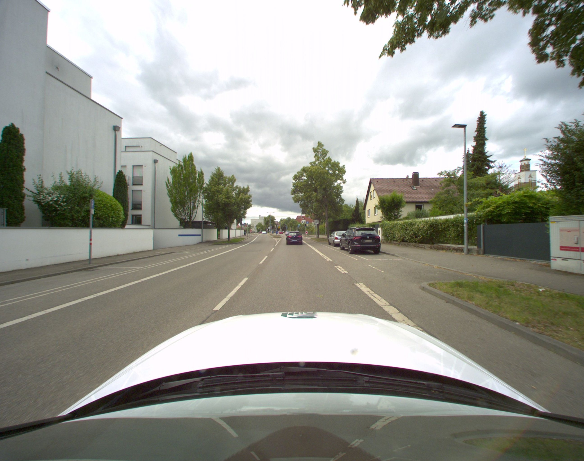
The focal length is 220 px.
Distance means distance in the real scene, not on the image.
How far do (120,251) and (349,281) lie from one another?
14.2m

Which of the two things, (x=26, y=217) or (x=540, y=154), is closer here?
(x=540, y=154)

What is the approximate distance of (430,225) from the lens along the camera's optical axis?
42.7 feet

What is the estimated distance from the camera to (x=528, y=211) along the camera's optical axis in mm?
9882

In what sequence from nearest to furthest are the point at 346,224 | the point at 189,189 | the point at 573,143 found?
the point at 573,143 < the point at 189,189 < the point at 346,224

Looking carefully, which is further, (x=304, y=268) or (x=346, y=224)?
(x=346, y=224)

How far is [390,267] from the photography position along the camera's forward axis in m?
8.52

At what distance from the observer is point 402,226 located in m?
16.0

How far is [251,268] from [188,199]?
878 inches

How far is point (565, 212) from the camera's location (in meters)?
6.62

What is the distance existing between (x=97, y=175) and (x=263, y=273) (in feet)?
55.6

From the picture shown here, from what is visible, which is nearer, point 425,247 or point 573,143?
point 573,143

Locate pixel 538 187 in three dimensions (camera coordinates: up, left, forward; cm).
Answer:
(139, -809, 729)

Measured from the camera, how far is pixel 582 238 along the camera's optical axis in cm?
595

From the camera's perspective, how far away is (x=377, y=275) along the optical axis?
23.8 ft

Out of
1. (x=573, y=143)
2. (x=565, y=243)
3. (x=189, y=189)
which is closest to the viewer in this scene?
(x=573, y=143)

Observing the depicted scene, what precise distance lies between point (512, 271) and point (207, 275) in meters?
9.80

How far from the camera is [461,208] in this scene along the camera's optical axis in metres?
14.1

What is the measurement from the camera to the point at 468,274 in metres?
7.07

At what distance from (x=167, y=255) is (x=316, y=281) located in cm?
1267

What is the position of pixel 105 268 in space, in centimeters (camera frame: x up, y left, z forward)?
(-173, 842, 966)

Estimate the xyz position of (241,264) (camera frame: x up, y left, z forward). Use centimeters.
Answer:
(-161, 248, 999)

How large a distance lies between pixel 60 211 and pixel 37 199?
0.89m
